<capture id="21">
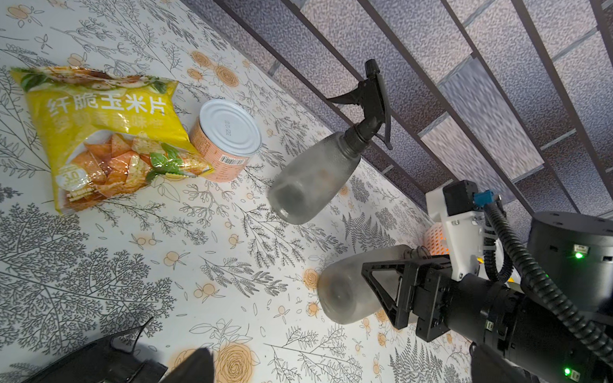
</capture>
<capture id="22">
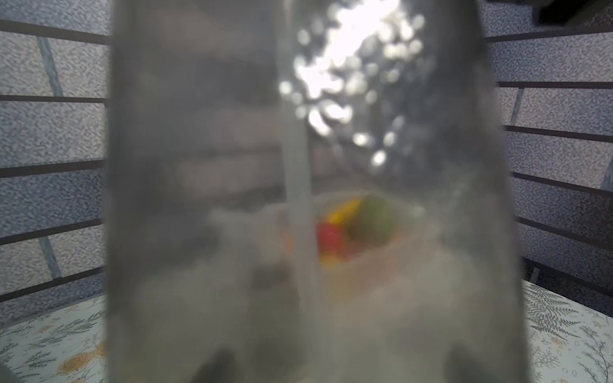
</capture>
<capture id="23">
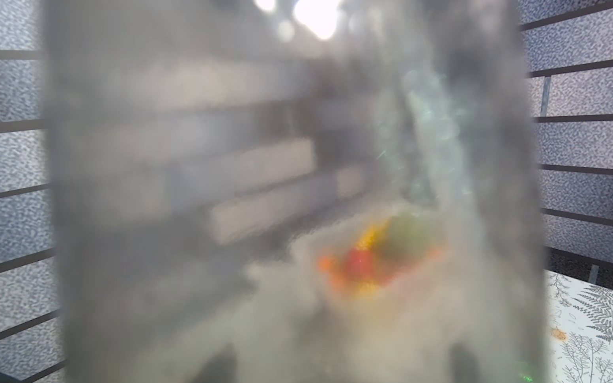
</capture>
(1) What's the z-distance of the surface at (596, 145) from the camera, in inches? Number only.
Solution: 17.2
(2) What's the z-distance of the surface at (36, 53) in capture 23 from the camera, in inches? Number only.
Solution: 17.7
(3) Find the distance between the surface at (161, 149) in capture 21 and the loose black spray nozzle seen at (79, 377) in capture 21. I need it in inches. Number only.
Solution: 7.2
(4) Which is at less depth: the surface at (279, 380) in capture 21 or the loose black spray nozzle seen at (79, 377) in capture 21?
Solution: loose black spray nozzle seen at (79, 377) in capture 21
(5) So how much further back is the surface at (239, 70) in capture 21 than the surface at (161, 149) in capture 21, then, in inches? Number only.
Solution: 8.2
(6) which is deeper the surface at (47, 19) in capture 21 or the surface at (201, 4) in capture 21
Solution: surface at (201, 4) in capture 21
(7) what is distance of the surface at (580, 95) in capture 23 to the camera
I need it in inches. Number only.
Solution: 17.5
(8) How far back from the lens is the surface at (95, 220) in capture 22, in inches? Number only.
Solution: 20.0
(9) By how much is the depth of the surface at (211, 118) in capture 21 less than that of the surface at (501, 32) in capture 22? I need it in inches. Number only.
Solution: 8.4
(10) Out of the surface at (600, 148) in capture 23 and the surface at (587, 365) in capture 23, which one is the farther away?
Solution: surface at (600, 148) in capture 23
